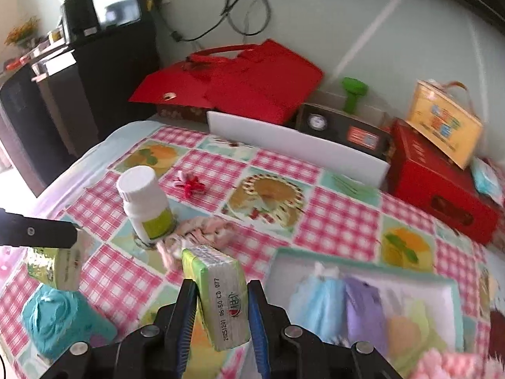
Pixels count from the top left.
**Width across the white screw-capped plastic jar, please. I need it in inches. Return JSON.**
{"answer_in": 2.2}

**the depth at the white screw-capped plastic jar? I need it in inches. Return JSON.**
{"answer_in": 10.8}

